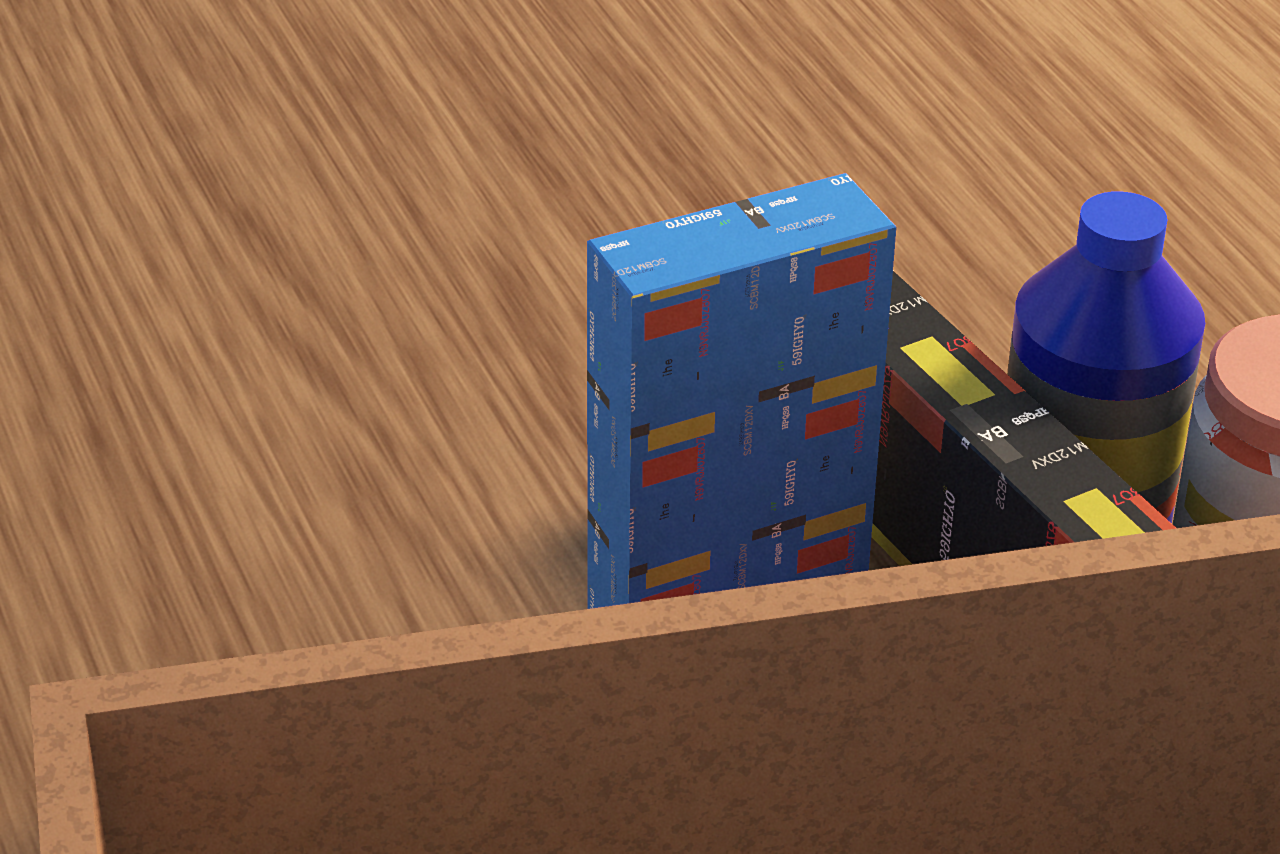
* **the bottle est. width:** 6.6 cm.
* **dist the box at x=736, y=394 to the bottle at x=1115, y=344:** 14.3 cm.
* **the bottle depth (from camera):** 98.5 cm.
